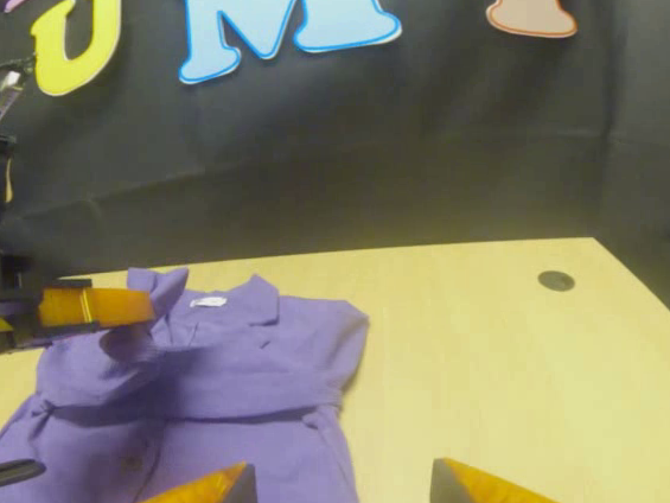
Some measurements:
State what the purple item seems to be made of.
It seems to be made of woven fabric.
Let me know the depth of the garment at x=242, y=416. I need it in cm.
Around 27.8 centimetres.
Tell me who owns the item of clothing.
Can't tell from the photo.
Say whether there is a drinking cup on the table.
No, there isn't.
